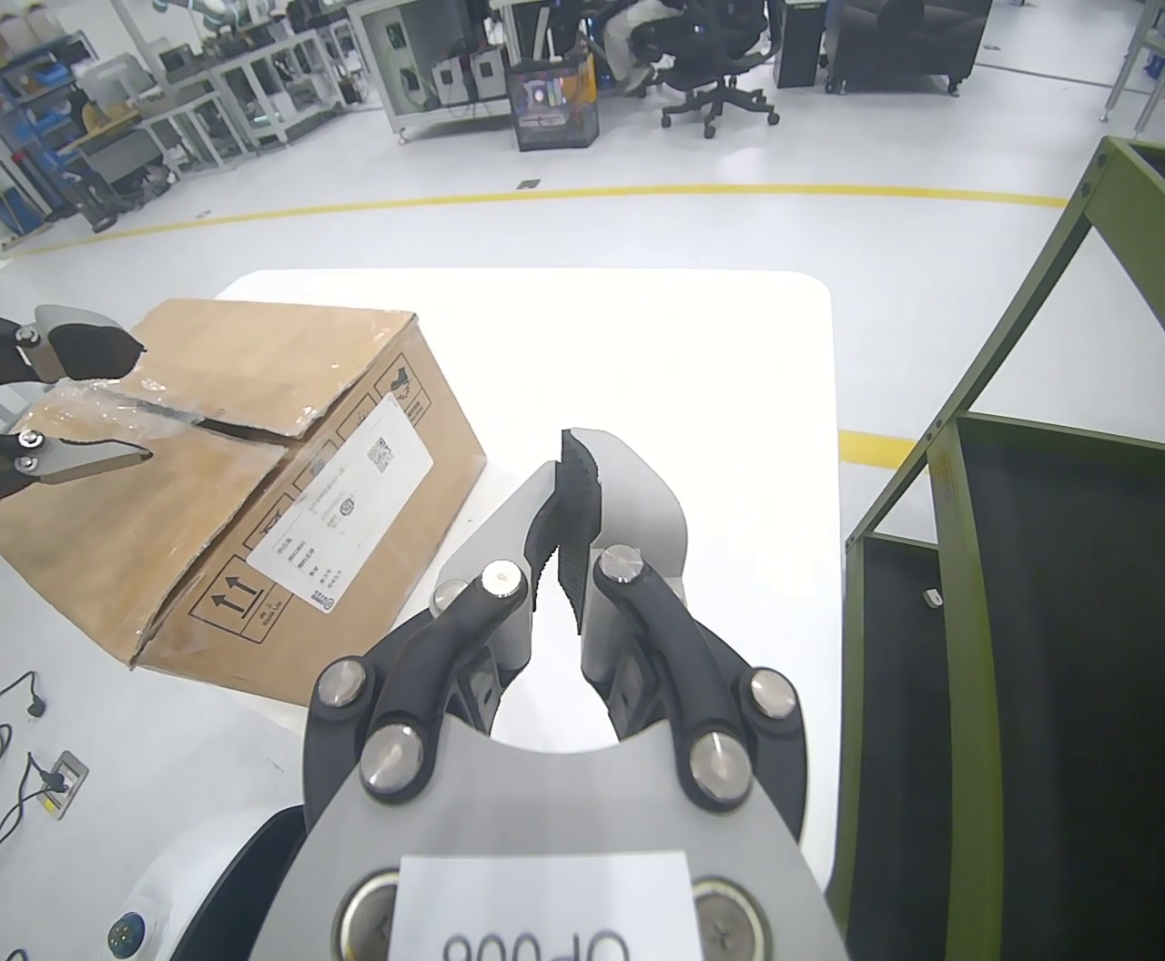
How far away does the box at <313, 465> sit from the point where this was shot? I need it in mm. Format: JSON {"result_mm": 251}
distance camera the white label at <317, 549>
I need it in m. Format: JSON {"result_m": 0.265}
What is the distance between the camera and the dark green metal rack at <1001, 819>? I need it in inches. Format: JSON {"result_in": 11.8}
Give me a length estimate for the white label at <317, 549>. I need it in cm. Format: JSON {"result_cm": 12.9}
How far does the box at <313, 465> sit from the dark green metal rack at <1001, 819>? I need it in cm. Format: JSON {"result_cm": 56.7}
